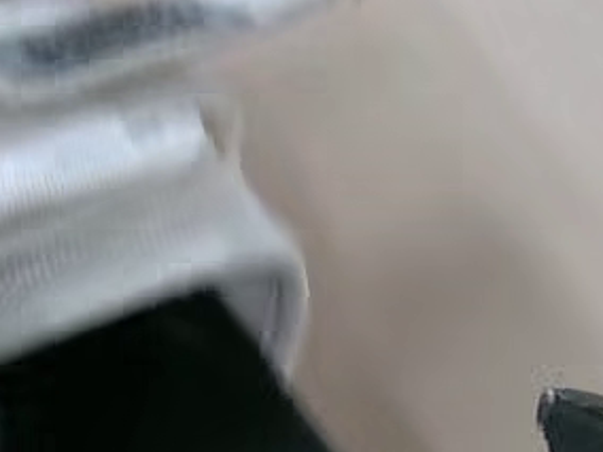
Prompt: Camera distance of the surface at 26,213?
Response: 0.113 m

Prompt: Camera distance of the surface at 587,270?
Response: 0.204 m

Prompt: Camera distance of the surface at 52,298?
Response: 0.116 m

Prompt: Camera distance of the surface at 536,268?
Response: 0.201 m

